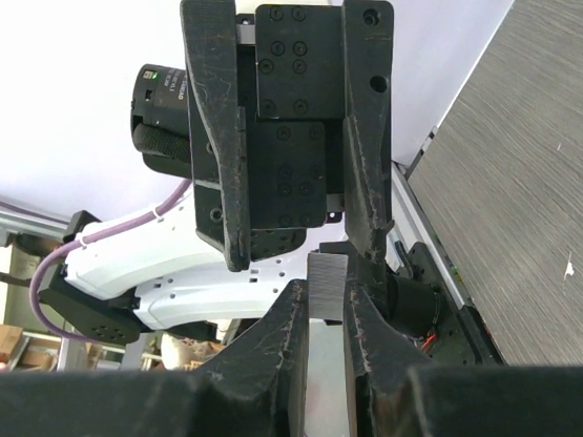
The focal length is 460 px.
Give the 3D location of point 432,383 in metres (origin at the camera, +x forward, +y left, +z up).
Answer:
(0.032, -0.010, -0.012)

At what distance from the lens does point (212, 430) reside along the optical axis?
0.139ft

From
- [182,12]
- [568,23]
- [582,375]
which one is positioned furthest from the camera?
[568,23]

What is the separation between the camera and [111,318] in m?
0.463

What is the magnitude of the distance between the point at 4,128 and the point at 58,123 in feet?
0.232

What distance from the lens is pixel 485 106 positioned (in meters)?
0.532

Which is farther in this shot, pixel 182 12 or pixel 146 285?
pixel 146 285

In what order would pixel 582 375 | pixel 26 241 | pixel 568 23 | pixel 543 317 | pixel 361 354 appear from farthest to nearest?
pixel 26 241 > pixel 568 23 > pixel 543 317 > pixel 361 354 > pixel 582 375

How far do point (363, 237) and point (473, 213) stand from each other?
1.277ft

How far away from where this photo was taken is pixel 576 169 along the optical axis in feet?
1.231

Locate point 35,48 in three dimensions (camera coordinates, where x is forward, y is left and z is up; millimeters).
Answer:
(609, 319, 212)

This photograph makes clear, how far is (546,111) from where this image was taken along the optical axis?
43.0 centimetres

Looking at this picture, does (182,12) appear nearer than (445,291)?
Yes

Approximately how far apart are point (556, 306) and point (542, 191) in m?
0.112

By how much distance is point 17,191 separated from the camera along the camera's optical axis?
71.4 centimetres

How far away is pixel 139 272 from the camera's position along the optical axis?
1.398 feet

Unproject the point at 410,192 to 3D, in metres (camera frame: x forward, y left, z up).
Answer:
(0.647, -0.173, 0.037)

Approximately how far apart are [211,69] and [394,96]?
1.830ft

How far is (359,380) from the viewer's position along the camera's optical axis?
71mm

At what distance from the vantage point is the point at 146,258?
41.2cm

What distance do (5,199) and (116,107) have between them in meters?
0.232

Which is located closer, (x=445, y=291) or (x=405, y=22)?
(x=445, y=291)

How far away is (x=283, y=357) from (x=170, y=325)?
16.90 inches
